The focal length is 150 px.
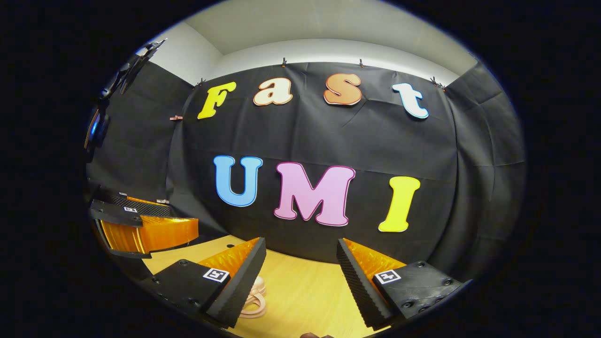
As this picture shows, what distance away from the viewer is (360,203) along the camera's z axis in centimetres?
62.9

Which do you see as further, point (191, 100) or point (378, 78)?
point (191, 100)

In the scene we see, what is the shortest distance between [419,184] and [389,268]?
27.21 inches

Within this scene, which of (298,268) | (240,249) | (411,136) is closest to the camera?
(240,249)

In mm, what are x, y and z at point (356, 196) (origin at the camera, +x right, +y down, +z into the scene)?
(245, 118, 634)

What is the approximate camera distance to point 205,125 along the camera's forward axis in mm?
862

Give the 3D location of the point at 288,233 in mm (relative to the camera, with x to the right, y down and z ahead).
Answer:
(-66, 362, 740)

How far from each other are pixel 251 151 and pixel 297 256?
2.393 feet

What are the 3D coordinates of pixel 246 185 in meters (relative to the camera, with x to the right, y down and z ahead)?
(-0.299, 0.074, 0.773)

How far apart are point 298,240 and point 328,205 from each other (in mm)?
284

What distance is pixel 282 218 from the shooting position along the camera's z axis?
736mm

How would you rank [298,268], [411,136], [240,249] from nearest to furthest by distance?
[240,249], [411,136], [298,268]

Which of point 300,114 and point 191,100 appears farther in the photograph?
point 191,100

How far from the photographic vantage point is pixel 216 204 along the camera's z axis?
0.842m

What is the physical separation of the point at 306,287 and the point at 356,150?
2.477ft

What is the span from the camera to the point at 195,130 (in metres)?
0.858

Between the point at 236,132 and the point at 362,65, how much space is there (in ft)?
3.014

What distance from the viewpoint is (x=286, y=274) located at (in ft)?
1.920

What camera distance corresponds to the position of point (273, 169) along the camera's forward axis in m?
0.738

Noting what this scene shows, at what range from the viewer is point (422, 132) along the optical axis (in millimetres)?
543

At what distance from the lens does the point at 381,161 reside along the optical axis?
1.980 feet

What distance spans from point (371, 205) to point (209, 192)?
946 mm

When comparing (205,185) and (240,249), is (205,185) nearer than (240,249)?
No
